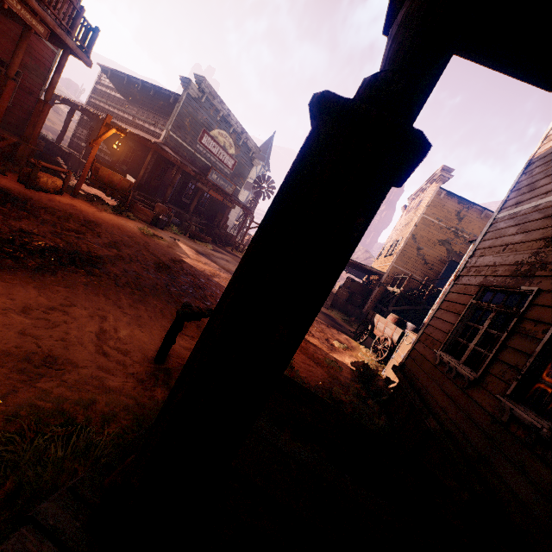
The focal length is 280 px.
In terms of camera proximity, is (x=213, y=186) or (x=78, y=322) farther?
(x=213, y=186)

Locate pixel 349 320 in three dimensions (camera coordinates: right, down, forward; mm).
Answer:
(4985, 3002, 18656)

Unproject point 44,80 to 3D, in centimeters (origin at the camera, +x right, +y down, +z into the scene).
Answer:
(-1074, -906, 1280)

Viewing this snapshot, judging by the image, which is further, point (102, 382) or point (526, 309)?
point (526, 309)

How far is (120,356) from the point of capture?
346cm

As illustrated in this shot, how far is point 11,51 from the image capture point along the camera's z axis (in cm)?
1089

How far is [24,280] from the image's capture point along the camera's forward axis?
3.95 meters

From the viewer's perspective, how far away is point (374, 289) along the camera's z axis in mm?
20578

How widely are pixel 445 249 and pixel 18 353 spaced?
72.5 ft

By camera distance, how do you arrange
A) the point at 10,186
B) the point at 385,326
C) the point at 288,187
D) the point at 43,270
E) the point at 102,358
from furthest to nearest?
the point at 385,326
the point at 10,186
the point at 43,270
the point at 102,358
the point at 288,187

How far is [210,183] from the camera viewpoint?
760 inches

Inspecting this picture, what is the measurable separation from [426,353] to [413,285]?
51.1ft

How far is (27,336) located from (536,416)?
5384 mm

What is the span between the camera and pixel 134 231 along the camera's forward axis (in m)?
10.5

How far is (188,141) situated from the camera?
61.0ft

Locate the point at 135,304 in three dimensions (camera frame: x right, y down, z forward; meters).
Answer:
(-2.55, 0.53, 5.02)

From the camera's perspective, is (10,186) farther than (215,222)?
No

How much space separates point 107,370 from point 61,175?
13463mm

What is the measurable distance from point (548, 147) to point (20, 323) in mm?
9235

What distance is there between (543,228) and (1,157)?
48.8ft

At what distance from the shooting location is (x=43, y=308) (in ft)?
11.8

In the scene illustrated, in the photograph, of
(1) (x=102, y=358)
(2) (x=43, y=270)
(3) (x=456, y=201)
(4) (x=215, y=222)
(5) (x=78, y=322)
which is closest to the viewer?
(1) (x=102, y=358)

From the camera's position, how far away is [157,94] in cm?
1731
